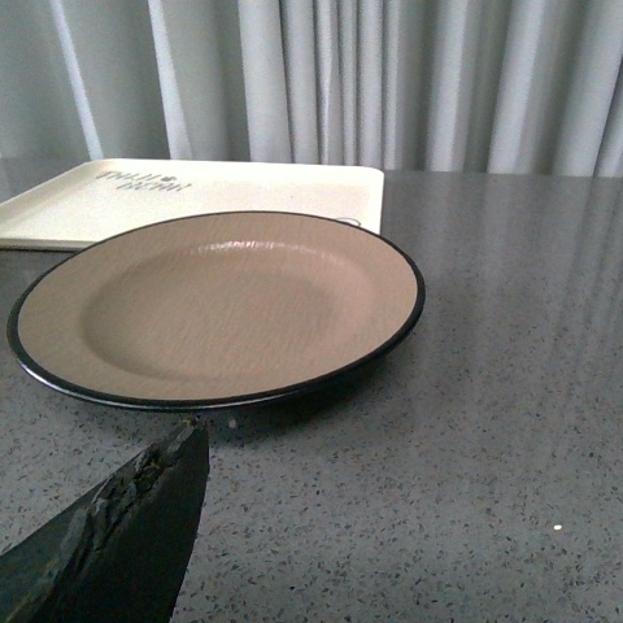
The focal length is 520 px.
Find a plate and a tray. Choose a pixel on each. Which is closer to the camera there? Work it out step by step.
Plate: at (232, 308), depth ≈ 33.8 cm
Tray: at (100, 200), depth ≈ 59.2 cm
Compare the depths: 33.8 < 59.2
Closer to the camera: plate
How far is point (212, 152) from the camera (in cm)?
73.7
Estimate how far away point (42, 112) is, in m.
0.758
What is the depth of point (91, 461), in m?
0.249
